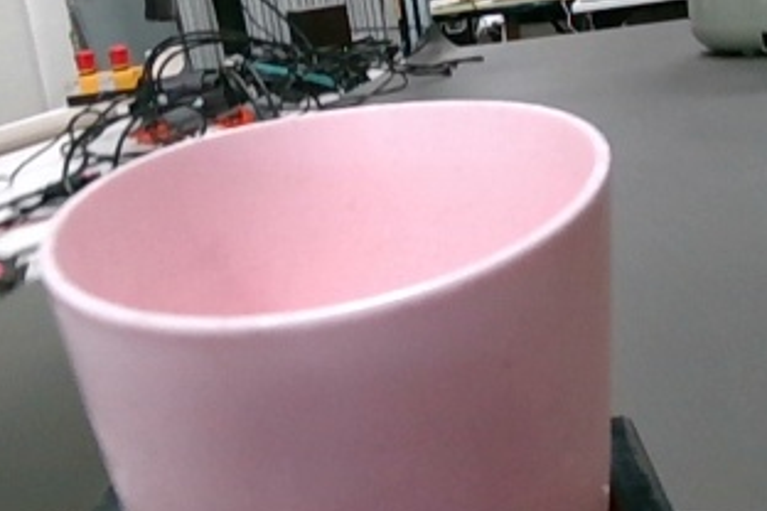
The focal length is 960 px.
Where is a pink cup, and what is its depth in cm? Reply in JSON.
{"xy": [335, 318], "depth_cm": 8.2}
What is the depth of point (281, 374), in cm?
8.3
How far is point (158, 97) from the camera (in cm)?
126.5
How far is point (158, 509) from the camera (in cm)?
9.7
